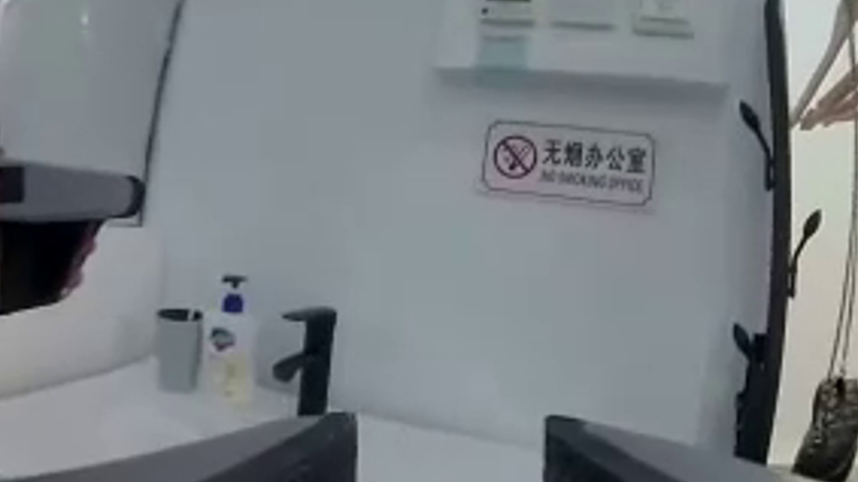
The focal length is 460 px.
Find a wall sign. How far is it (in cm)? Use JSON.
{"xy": [577, 165], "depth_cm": 64.6}
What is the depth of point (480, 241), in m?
0.666
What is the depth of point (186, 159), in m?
0.800
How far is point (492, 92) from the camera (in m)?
0.687
